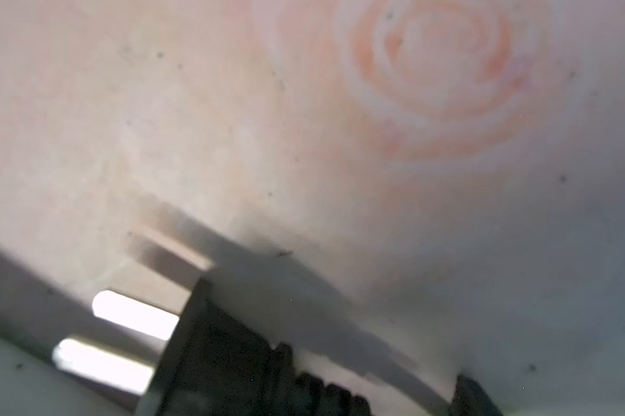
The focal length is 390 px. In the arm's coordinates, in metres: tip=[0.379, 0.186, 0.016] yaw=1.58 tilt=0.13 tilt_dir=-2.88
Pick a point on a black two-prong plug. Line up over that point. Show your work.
Black two-prong plug: at (223, 376)
Spot straight below the gripper: (351, 398)
Gap right in the image ≈ -0.026 m
Gap up in the image ≈ 0.017 m
Image right, in the arm's axes = (cos(yaw), sin(yaw)) = (cos(1.58), sin(1.58)) = (-0.009, 1.000)
Image up, in the arm's axes = (-sin(yaw), cos(yaw)) = (-1.000, -0.009)
Move = gap right × image right + gap up × image up = -0.026 × (-0.009, 1.000) + 0.017 × (-1.000, -0.009) = (-0.017, -0.026) m
New position = tip + move = (0.379, 0.186) + (-0.017, -0.026) = (0.362, 0.160) m
Length of the move = √((-0.017)² + (-0.026)²) = 0.031 m
Already lined up (within 0.02 m)? 0.031 ≥ 0.02, so no
